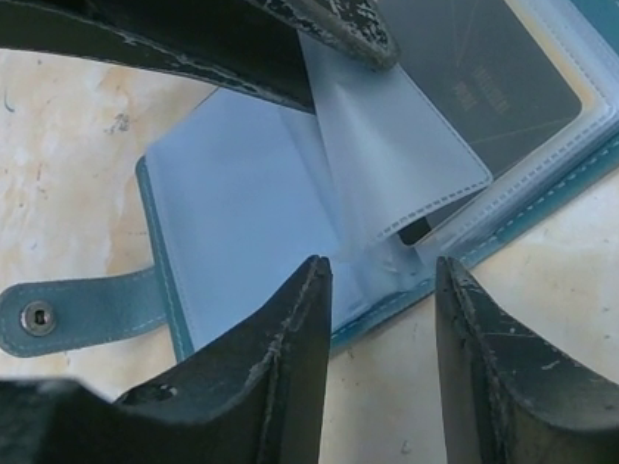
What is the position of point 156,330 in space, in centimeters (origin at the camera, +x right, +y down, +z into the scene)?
(-5.0, 3.2, 22.0)

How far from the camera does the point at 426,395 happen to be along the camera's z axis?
0.156 metres

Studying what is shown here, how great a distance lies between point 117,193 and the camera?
0.254m

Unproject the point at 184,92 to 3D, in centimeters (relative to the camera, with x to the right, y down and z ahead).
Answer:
(-4.7, -5.3, 24.4)

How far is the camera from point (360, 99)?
0.149m

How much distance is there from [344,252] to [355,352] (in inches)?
1.06

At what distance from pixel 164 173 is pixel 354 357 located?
0.093 metres

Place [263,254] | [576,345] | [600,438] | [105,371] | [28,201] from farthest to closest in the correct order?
[28,201], [105,371], [263,254], [576,345], [600,438]

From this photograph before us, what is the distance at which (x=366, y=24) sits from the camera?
14.3 centimetres

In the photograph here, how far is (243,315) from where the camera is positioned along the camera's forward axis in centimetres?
18.5

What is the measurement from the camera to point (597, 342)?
134 millimetres

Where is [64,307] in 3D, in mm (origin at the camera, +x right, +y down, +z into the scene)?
(-71, 22, 197)

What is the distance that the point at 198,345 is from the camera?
0.191m

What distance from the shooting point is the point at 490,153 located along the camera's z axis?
0.144m

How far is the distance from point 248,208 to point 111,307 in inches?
2.18

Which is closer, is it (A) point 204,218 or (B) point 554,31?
(B) point 554,31

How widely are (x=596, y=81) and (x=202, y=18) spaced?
8.9 centimetres

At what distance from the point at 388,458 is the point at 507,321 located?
71 millimetres

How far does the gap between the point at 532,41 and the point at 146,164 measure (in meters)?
0.137

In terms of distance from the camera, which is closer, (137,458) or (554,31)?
(137,458)

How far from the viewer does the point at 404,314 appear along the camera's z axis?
0.161 meters

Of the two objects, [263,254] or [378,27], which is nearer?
[378,27]

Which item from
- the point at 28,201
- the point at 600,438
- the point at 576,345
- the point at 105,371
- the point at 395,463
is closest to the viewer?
the point at 600,438
